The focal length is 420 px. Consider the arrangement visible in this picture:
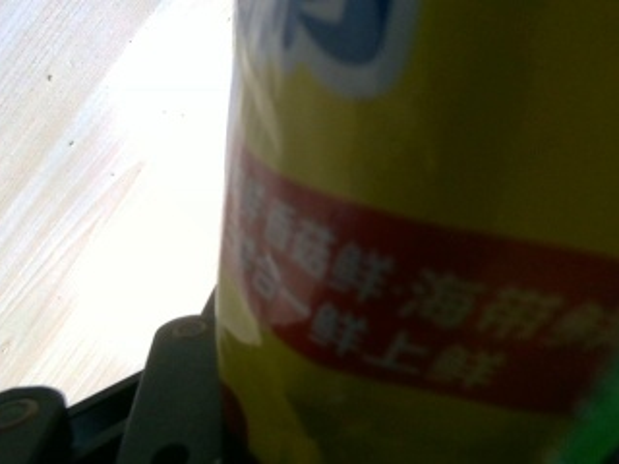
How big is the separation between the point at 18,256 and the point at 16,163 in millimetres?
61

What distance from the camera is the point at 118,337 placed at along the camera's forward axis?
1.155 feet

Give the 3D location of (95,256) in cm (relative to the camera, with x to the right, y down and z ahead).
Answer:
(-13.9, 1.6, 27.7)

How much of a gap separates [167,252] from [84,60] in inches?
6.54

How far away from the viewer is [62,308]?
28.4 cm

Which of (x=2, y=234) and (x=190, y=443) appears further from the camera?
(x=2, y=234)

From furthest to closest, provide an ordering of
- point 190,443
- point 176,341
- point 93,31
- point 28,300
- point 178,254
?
point 178,254
point 28,300
point 93,31
point 176,341
point 190,443

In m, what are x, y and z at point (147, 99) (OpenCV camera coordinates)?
(-0.090, -0.074, 0.235)

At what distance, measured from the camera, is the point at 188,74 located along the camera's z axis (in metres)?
0.247

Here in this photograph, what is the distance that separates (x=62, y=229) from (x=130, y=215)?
0.139 ft

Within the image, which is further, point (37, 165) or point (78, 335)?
point (78, 335)

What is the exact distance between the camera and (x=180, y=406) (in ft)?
0.221

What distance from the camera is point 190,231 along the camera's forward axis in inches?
13.29

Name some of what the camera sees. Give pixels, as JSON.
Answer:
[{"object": "bag", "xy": [490, 194]}]

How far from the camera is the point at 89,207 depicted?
0.817 ft

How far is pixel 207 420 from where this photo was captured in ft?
0.214

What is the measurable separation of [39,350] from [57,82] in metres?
0.192

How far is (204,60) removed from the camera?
251 mm
